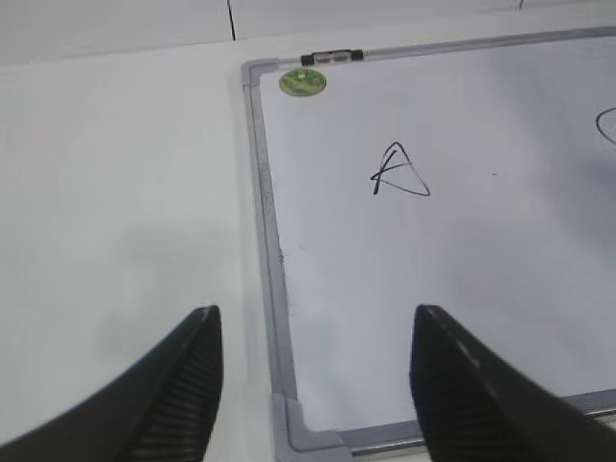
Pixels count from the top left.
Question: Sideways distance, fingertips to the blackboard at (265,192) in cm? No need to be exact.
Answer: Left by 4cm.

Question: To center the gripper's aim on the marker, which vertical direction in the camera picture?
Answer: Up.

Question: To get the tool pointing straight at the green sticker, which way do I go and by how much in cm? No need to be exact.
Answer: Left by 1cm, up by 3cm.

